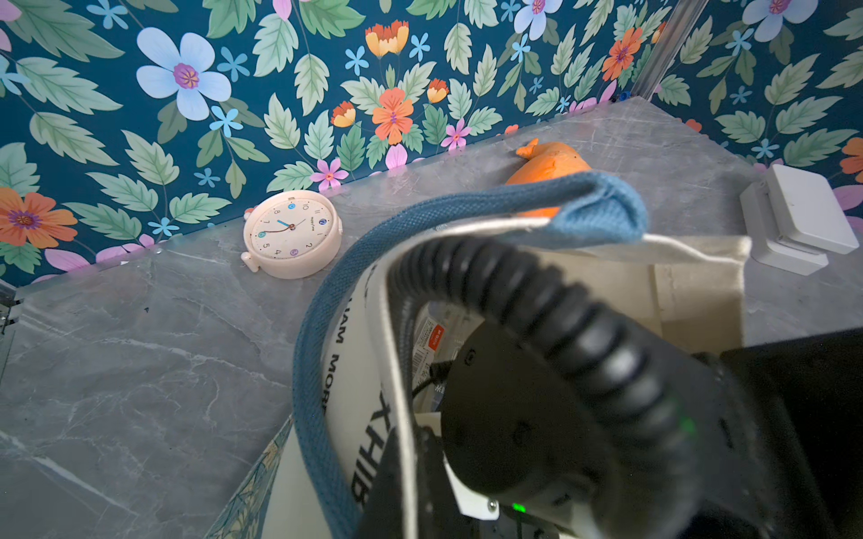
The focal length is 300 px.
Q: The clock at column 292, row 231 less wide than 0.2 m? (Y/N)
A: Y
